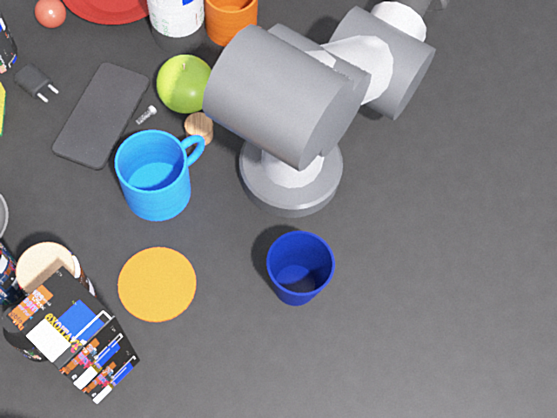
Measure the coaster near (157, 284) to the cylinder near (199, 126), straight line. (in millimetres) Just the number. 219
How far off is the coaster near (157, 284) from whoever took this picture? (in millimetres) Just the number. 879
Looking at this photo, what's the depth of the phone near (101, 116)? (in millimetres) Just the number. 965
